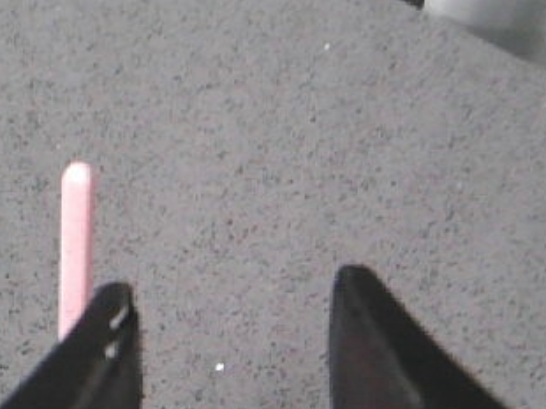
1. In terms of distance to the camera, which is greater: point column 110, row 268 or point column 497, row 41?
Of point column 110, row 268 and point column 497, row 41, the one with the larger depth is point column 497, row 41.
2. How far would I have to move to get from point column 486, row 57 to point column 110, row 268 in a straight line?
The distance of point column 486, row 57 from point column 110, row 268 is about 0.251 m.
3. How far from the camera would you say point column 335, row 74 is?
In this image, the depth of point column 335, row 74 is roughly 0.493 m.
4. Range to point column 486, row 57?
From where the picture was taken, point column 486, row 57 is about 0.507 m away.
5. Estimate the distance that separates point column 111, row 34 and point column 497, row 41.
Measured point to point, point column 111, row 34 and point column 497, row 41 are 0.240 m apart.
6. Which of these two is further from the camera: point column 168, row 379, point column 111, row 34?
Between point column 168, row 379 and point column 111, row 34, the one lying at greater depth is point column 111, row 34.
7. Range to point column 178, row 404?
From where the picture was taken, point column 178, row 404 is about 0.383 m away.
